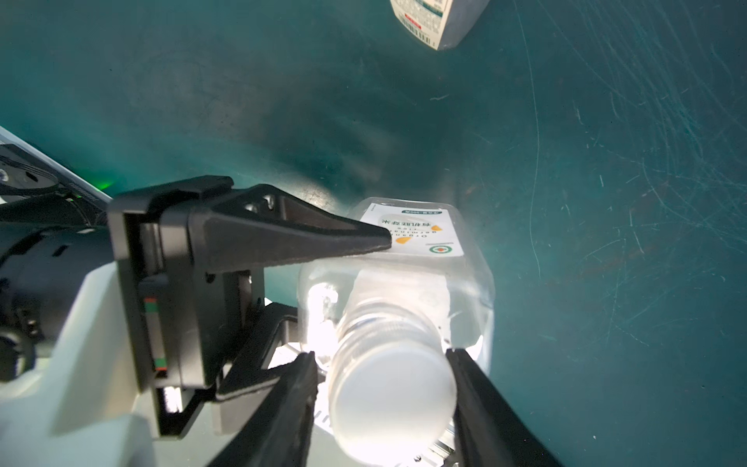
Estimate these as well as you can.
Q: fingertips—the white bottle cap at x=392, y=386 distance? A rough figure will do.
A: 2 cm
